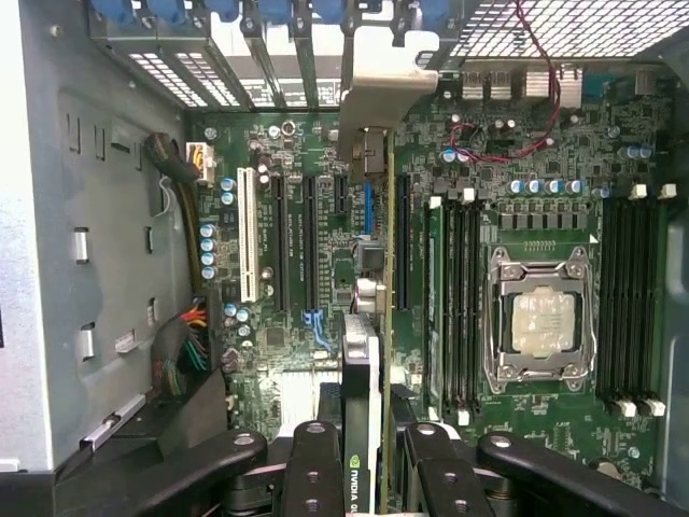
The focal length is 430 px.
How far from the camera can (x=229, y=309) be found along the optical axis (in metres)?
0.28

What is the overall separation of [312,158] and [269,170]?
3.0 cm

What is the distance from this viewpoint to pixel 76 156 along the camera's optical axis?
16.1 cm

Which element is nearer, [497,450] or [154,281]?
[497,450]

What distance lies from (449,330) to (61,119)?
24.4 cm

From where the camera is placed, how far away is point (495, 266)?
0.948 ft

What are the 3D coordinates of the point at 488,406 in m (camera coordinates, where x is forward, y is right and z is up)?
(0.298, 0.102, -0.101)

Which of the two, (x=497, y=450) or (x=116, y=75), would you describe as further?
(x=116, y=75)

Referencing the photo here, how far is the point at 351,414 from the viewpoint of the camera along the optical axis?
5.00 inches

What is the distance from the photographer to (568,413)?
11.79 inches

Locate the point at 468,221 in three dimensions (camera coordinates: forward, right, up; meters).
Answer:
(0.284, 0.084, 0.028)

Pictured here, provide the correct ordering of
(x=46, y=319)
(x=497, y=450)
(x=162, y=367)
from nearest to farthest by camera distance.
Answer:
(x=497, y=450)
(x=46, y=319)
(x=162, y=367)

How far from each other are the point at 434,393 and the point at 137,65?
25.9cm

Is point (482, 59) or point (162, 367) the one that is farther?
point (482, 59)

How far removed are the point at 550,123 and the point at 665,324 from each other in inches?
6.43

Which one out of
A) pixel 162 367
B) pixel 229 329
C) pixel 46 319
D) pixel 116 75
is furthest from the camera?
pixel 229 329

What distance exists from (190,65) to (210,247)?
0.12 meters

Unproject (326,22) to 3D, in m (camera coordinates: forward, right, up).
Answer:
(0.167, -0.007, 0.096)

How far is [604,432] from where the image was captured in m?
0.30

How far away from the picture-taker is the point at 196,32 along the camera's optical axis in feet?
0.55

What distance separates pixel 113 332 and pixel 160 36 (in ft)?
0.42

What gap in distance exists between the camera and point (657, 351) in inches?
11.68

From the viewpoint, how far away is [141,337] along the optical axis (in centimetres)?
21.5
